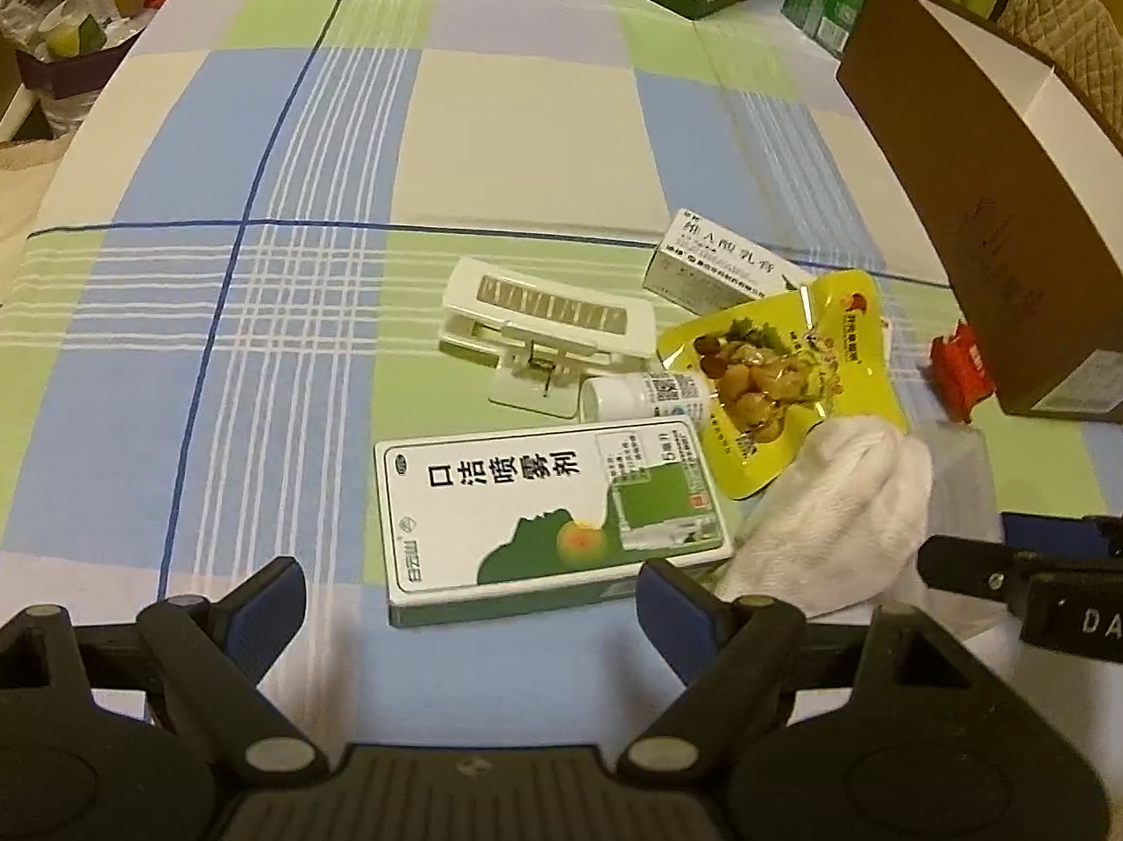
Question: Does the green-and-white medicine box at (492, 525) have a width larger than 0.03 meters?
Answer: Yes

Question: Give me the depth of the white cloth at (838, 525).
Answer: 0.179 meters

Question: Let me know the depth of the yellow snack pouch at (799, 358).
Answer: 0.256 meters

